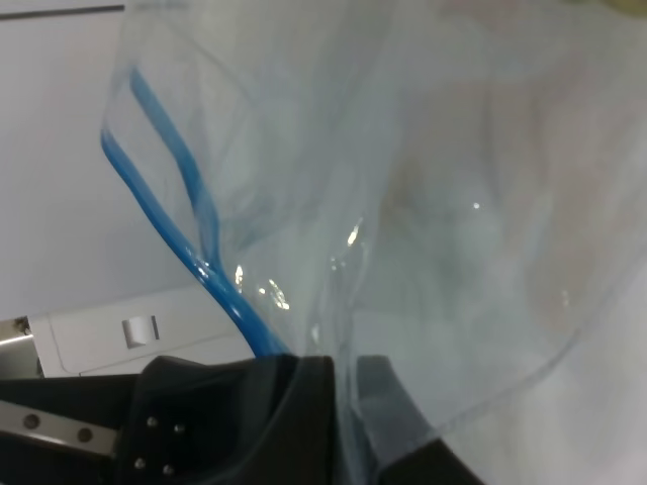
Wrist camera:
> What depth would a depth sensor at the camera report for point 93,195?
0.88m
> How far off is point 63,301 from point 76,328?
0.60m
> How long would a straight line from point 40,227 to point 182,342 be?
0.79m
